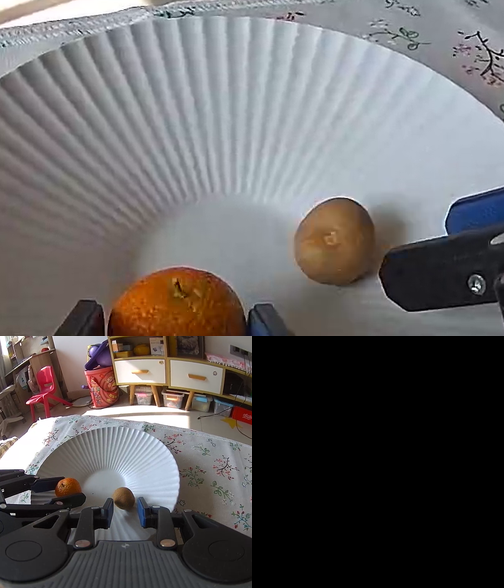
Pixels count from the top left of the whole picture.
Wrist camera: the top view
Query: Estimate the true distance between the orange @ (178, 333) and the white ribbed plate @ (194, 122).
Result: approx. 4.6 in
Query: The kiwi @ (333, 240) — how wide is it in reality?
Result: approx. 1.0 in
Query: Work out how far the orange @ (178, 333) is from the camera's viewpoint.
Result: approx. 5.3 in
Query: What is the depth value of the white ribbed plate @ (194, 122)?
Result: approx. 9.4 in
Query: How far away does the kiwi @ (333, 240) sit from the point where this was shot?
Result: approx. 7.4 in
